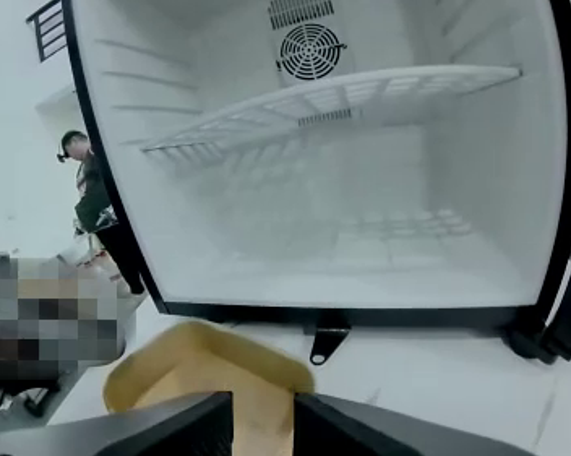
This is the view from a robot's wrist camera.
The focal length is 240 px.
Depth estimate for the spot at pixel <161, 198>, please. 27.4cm
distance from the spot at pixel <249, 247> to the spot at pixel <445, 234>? 25.5cm
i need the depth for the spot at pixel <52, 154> 224.0cm
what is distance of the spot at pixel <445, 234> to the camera 27.3cm
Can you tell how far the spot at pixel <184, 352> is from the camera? 20.9cm
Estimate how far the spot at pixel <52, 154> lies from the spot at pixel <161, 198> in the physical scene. 340.5cm
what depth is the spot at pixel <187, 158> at 32.6cm
